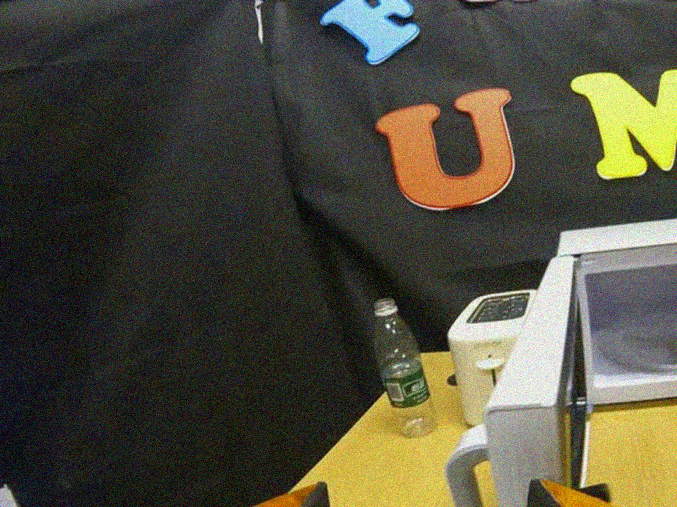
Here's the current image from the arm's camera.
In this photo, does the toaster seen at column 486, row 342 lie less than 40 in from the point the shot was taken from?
Yes.
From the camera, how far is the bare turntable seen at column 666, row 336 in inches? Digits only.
16.6
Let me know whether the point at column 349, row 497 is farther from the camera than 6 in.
Yes.
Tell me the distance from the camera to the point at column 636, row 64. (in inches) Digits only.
23.4
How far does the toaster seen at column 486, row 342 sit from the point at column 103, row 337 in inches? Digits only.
26.8
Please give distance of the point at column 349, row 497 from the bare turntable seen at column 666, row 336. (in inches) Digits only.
20.5
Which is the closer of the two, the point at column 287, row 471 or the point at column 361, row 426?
point at column 361, row 426
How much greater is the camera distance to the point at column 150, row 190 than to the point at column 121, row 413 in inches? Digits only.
4.6
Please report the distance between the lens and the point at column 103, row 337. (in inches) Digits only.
25.8
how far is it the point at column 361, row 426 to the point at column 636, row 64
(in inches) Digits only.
39.1
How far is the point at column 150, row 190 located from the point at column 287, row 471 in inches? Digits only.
29.4
